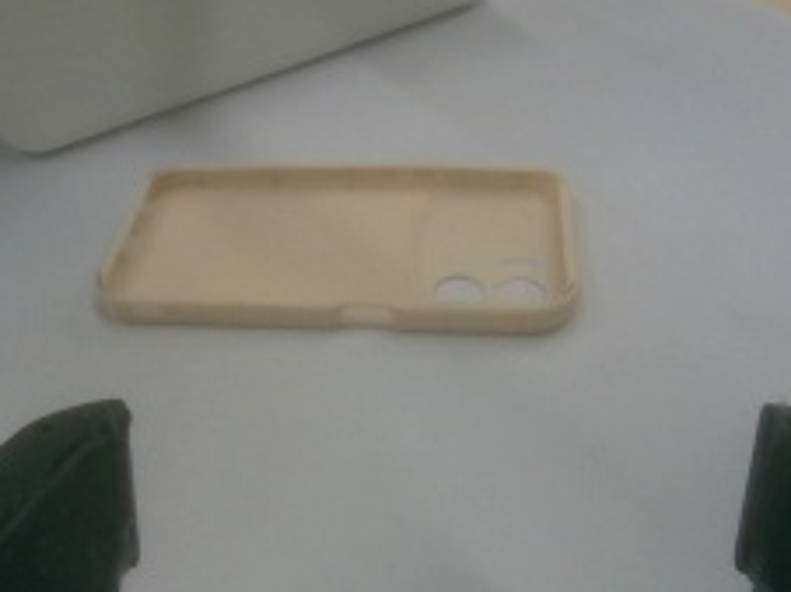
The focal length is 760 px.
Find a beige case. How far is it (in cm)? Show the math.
Location: (288, 246)
Edges: (117, 250), (572, 250)
Span in the image = 572 − 117 = 455 px
Real span ≈ 17.1 cm
Distance from the camera = focal length × real span / span in the image = 760 × 17.1 / 455 = 28.6 cm
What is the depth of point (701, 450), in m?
0.219
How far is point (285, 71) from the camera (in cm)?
37.6
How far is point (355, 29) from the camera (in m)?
0.377
